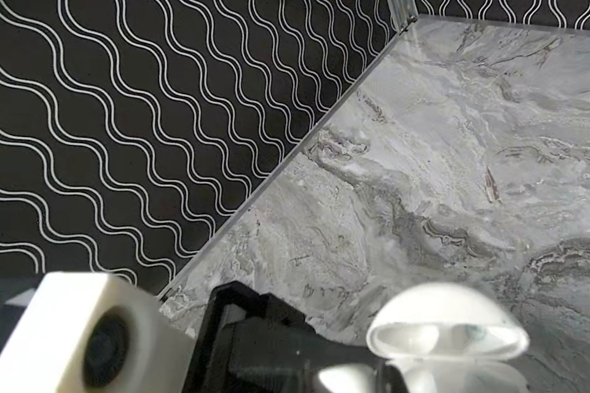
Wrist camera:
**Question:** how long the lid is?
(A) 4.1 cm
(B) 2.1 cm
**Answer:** A

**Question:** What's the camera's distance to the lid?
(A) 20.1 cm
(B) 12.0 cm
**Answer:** B

